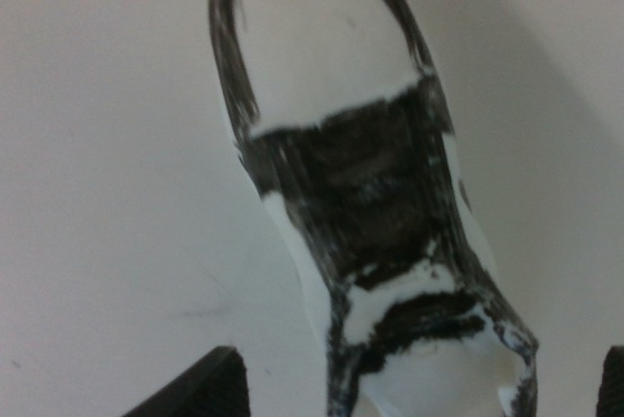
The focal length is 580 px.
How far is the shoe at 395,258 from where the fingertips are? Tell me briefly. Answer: From the fingertips, the distance to the shoe at 395,258 comes to 29 millimeters.
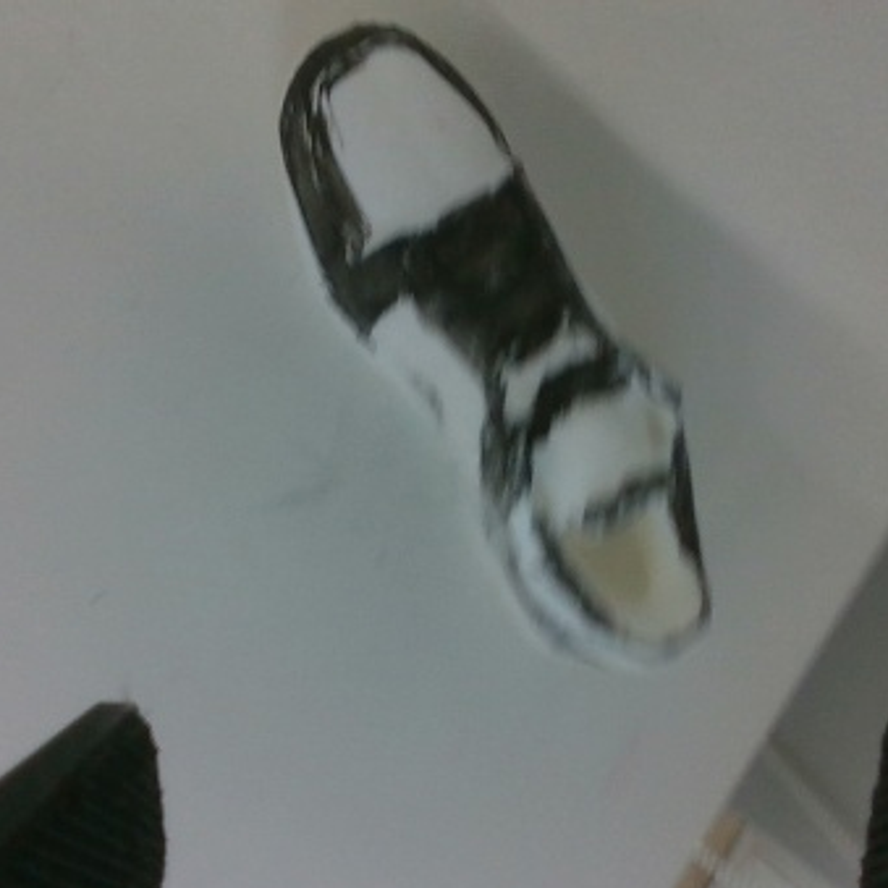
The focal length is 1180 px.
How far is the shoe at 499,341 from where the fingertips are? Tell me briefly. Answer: From the fingertips, the distance to the shoe at 499,341 comes to 141 millimeters.
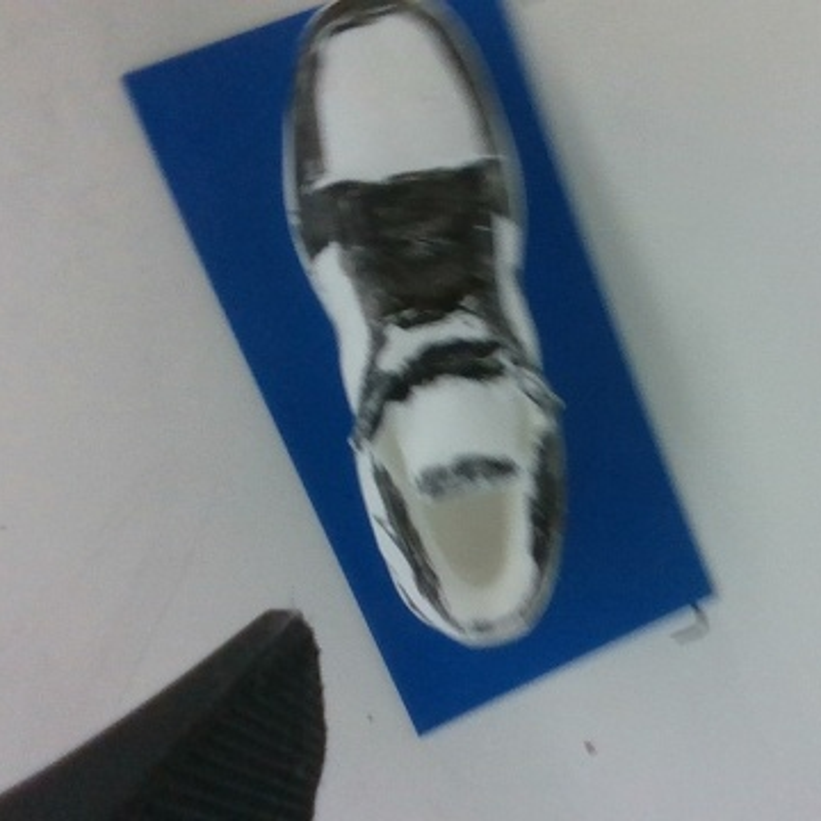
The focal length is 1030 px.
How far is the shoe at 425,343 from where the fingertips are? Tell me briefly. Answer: From the fingertips, the distance to the shoe at 425,343 comes to 110 millimeters.
